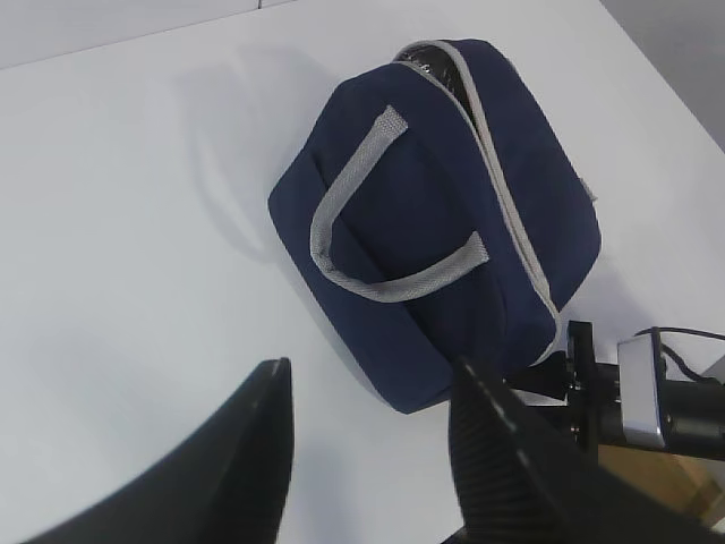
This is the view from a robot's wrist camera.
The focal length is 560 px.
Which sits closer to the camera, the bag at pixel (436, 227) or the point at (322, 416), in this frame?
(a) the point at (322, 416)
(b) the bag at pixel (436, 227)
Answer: b
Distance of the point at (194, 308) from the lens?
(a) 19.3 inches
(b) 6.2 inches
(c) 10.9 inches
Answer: a
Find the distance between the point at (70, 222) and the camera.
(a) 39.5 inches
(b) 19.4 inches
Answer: b
